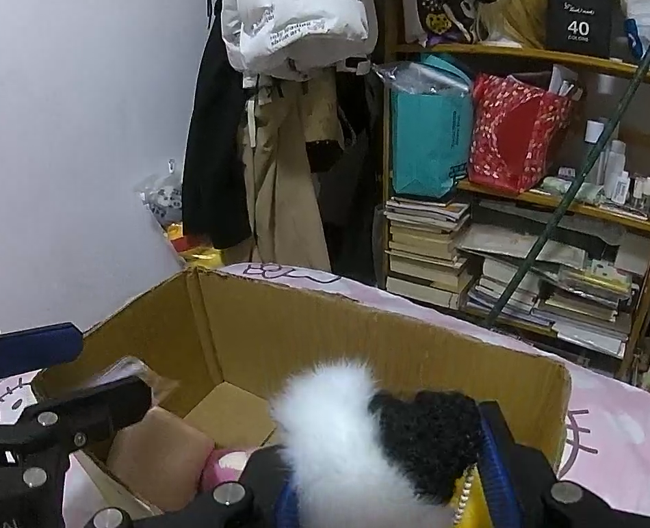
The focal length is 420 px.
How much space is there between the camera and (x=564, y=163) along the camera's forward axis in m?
0.883

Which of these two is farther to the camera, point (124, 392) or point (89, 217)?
point (89, 217)

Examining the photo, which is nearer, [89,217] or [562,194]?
[562,194]

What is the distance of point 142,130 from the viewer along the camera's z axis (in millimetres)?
1089

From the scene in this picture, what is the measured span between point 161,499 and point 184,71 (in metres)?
1.207

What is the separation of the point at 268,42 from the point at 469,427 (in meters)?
0.762

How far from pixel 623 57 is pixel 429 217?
60.5 centimetres

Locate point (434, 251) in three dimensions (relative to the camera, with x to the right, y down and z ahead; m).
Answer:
(0.269, -0.033, 1.017)

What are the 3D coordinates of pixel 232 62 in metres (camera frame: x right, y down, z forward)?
(-0.234, -0.475, 0.907)

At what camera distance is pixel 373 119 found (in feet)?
3.787

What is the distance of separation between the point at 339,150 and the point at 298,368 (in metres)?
0.951

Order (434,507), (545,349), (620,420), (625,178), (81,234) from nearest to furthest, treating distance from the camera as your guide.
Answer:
(434,507) → (620,420) → (625,178) → (545,349) → (81,234)

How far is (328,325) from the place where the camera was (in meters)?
0.241

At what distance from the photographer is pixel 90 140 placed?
99.2 centimetres

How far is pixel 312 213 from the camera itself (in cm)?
110.1

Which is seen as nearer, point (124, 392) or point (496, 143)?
point (124, 392)

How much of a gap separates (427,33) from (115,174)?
0.883 metres

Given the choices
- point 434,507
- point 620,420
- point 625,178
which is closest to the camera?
point 434,507

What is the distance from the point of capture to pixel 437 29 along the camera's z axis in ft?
2.752

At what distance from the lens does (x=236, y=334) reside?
0.293 meters

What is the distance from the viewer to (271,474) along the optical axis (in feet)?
0.280

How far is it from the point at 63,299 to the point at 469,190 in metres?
1.125

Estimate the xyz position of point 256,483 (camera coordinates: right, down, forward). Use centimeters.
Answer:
(-1.7, 4.7, 8.2)
